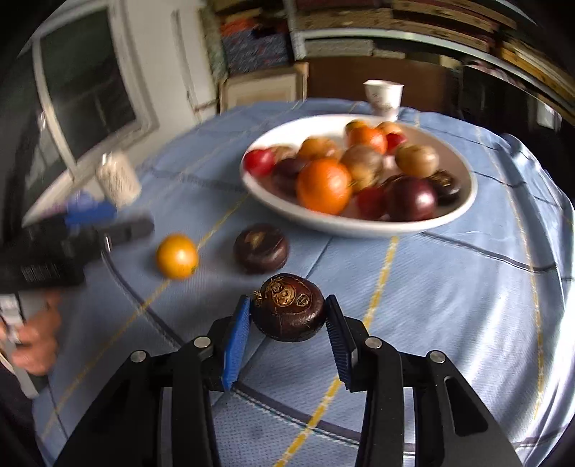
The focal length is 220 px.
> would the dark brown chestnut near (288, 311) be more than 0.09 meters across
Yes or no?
no
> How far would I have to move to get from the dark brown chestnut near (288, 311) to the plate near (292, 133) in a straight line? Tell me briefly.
It's about 0.254 meters.
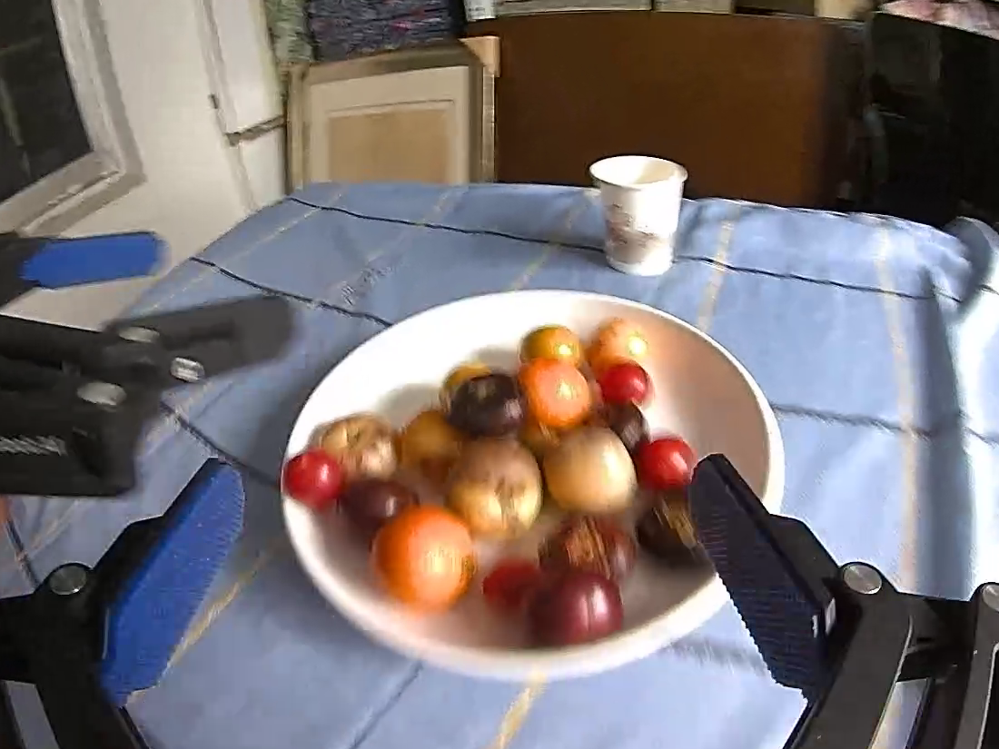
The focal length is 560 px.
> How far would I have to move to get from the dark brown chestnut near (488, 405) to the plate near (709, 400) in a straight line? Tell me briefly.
It's about 0.128 meters.
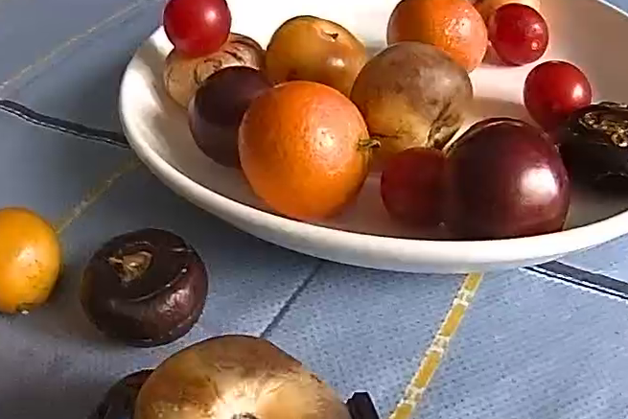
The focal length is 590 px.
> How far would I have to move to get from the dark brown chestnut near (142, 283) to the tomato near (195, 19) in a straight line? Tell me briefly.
It's about 0.115 meters.
